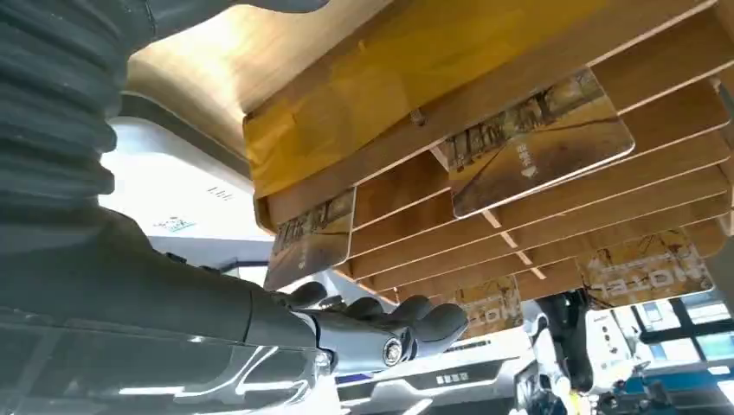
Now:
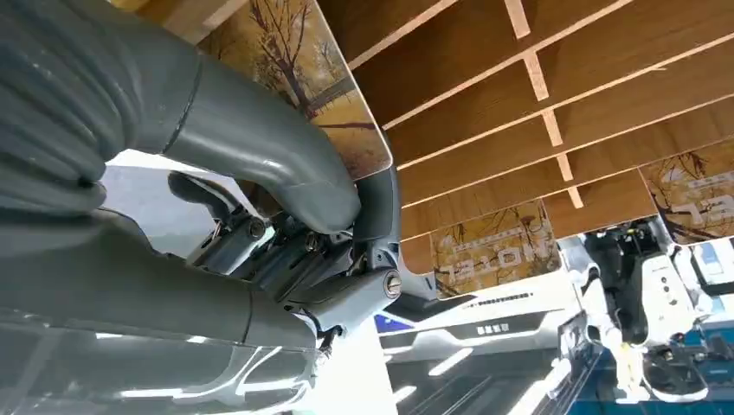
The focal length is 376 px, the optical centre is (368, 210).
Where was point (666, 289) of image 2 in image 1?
[607, 337]
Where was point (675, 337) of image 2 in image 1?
[617, 385]
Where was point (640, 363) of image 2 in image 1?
[589, 411]
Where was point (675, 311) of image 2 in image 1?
[616, 359]
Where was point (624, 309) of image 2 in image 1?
[571, 357]
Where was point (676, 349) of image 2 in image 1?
[619, 397]
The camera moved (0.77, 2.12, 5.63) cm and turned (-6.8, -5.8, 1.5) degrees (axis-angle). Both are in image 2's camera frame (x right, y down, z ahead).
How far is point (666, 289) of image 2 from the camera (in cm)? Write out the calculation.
Same point in image 1: (607, 337)
Lens distortion: small
Corrected for the turn = (607, 337) rotated by (6.8, 5.8, -1.5) degrees = (658, 289)
Shift in x = 658 - 666 = -8 px, too small to triangulate
Depth: about 164.0 cm
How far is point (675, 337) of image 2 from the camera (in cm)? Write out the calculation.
Same point in image 1: (617, 385)
Lens distortion: small
Corrected for the turn = (617, 385) rotated by (6.8, 5.8, -1.5) degrees = (666, 337)
Shift in x = 666 - 675 = -9 px, too small to triangulate
Depth: about 163.3 cm
